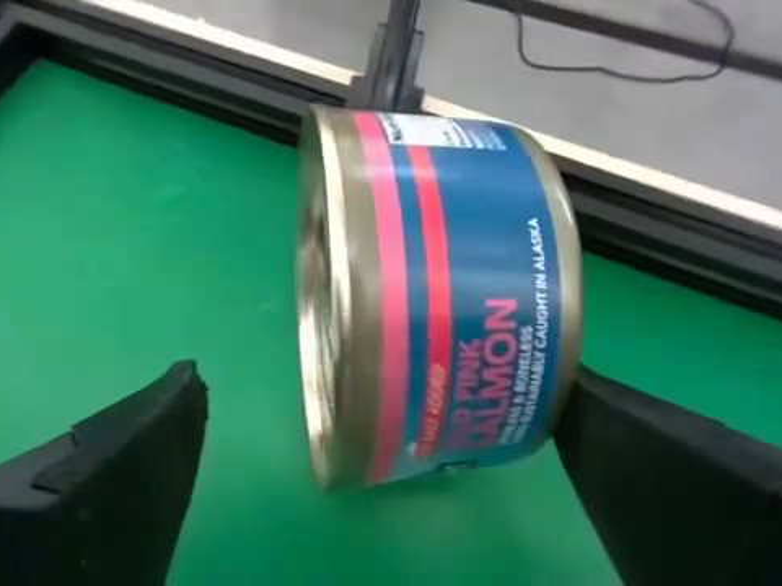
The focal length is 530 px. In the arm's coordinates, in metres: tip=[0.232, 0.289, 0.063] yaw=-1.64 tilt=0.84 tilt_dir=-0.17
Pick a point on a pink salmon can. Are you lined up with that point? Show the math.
Pink salmon can: pixel (437, 293)
Where the gripper would land if lowered vertically: (376, 390)
Error right in the picture ≈ 0.003 m
Error up in the picture ≈ 0.004 m
Picture right, in the arm's axes = (cos(yaw), sin(yaw)) = (cos(-1.64), sin(-1.64)) = (-0.069, -0.998)
Picture up, in the arm's axes = (-sin(yaw), cos(yaw)) = (0.998, -0.069)
Move = error right × picture right + error up × picture up = 0.003 × (-0.069, -0.998) + 0.004 × (0.998, -0.069) = (0.004, -0.003) m
Target = tip + move = (0.232, 0.289) + (0.004, -0.003) = (0.236, 0.286) m
Length of the move = √(0.004² + (-0.003)²) = 0.005 m
Lined up (within 0.02 m)? 0.005 < 0.02, so yes
